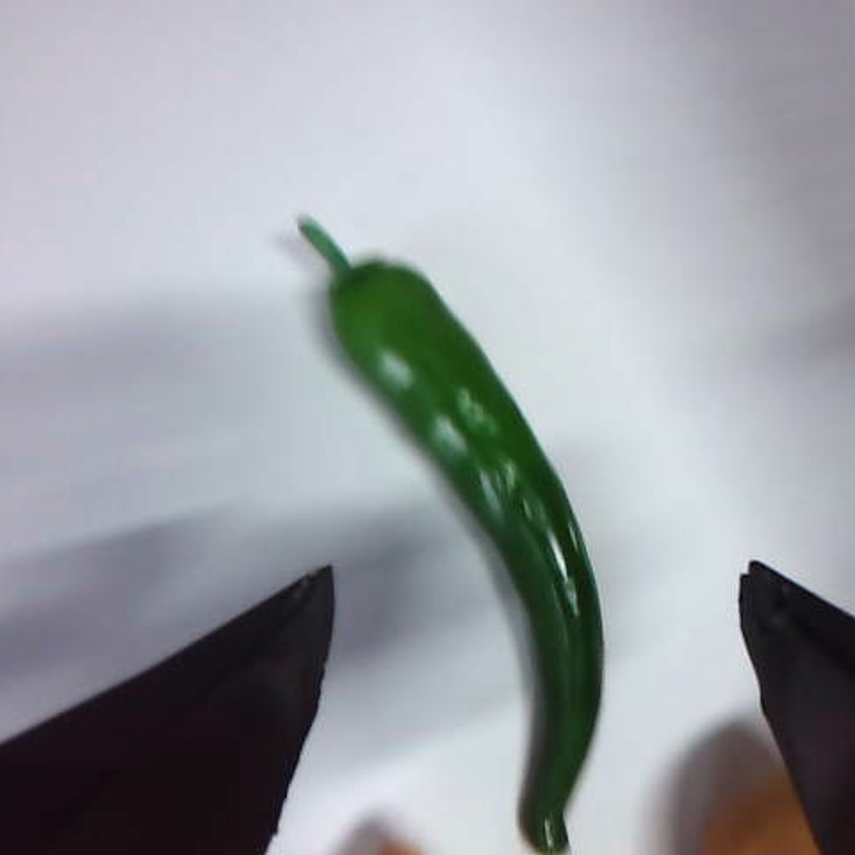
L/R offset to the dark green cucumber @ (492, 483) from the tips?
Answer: Close to 1.2 centimeters left.
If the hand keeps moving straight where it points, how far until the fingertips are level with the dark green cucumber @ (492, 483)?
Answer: 8.2 centimeters in the pointing direction.
